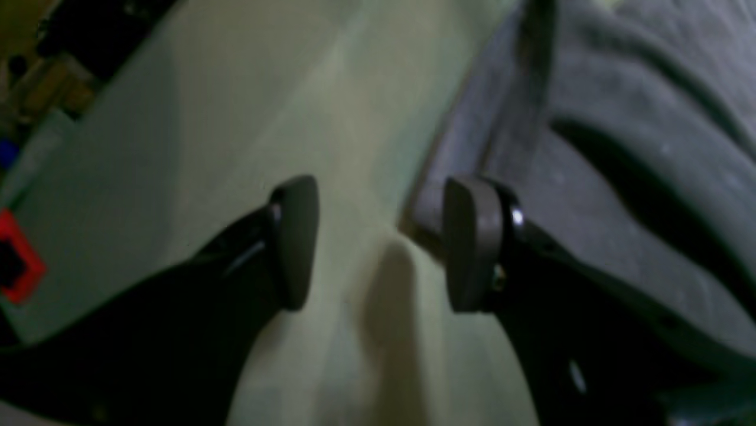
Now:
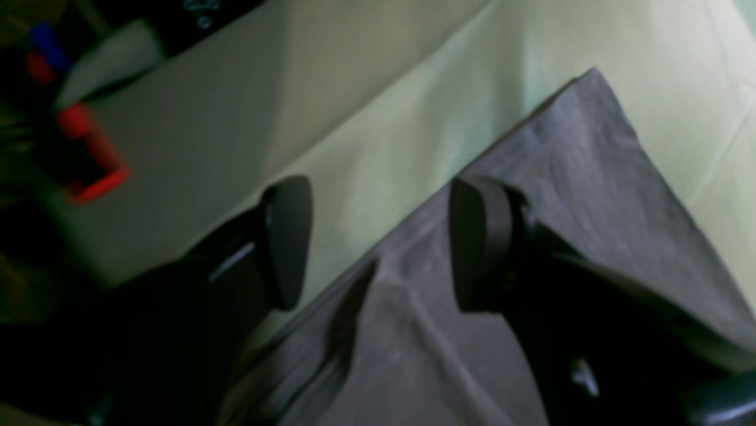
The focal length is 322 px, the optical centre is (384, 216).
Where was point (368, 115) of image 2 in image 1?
[286, 123]
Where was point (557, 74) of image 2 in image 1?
out of view
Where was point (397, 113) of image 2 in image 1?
[323, 108]
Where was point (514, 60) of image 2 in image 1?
out of view
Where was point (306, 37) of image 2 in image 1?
[205, 56]
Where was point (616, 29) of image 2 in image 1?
out of view
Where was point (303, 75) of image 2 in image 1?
[207, 100]
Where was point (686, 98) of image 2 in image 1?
out of view
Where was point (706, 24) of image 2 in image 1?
out of view
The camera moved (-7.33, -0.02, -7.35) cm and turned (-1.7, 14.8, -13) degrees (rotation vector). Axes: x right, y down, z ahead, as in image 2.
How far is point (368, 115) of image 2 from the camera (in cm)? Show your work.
Same point in image 1: (286, 123)
Lens distortion: small
Corrected for the turn = (286, 123) rotated by (1.7, -14.8, 13) degrees = (213, 69)
Parallax in x = 213 − 368 = -155 px
Pixels from centre = 213 − 384 = -171 px
Depth = (focal length × move right − pixels from centre × move ahead) ÷ parallax = (322 × (-7.33) − (-171) × (-7.35)) ÷ (-155) = (-2360.26 − 1256.85) ÷ (-155) = -3617.11 ÷ (-155) = 23.3 cm
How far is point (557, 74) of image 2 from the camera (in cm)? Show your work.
Same point in image 1: out of view, so can't triangulate
Depth by eye ≈ 26.5 cm
